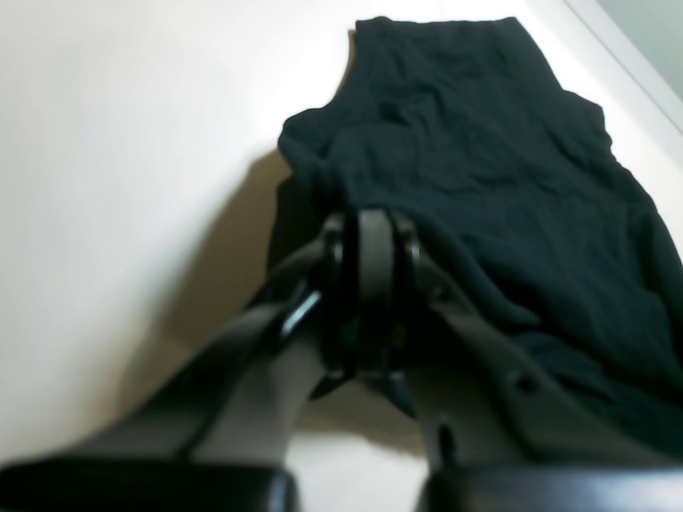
farther one between the spot at (107,324) and the spot at (94,93):
spot at (94,93)
the spot at (211,194) depth (cm):
24
viewer distance to the spot at (632,410) (cm):
27
camera-to-spot at (173,89) distance (cm):
25
sensor-to-spot at (575,72) distance (cm):
45
range to the spot at (62,217) (cm):
21
